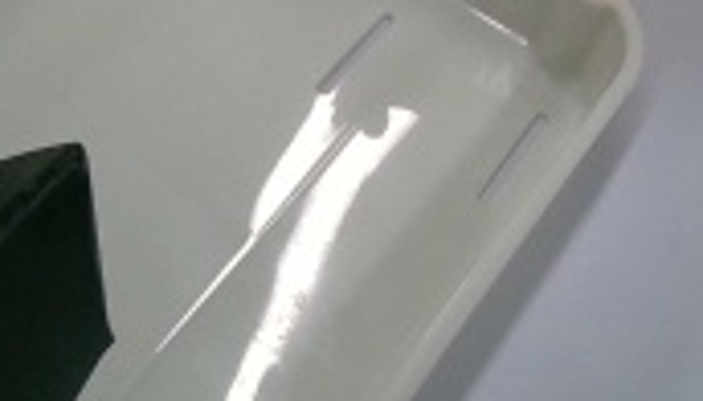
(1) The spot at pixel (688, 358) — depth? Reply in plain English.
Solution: It's about 230 millimeters away.
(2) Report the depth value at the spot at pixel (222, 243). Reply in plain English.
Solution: It's 237 millimeters away.
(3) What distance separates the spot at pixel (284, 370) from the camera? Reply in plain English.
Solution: 225 millimeters, roughly.
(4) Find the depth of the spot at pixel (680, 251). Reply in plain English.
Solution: Roughly 241 millimeters from the viewpoint.
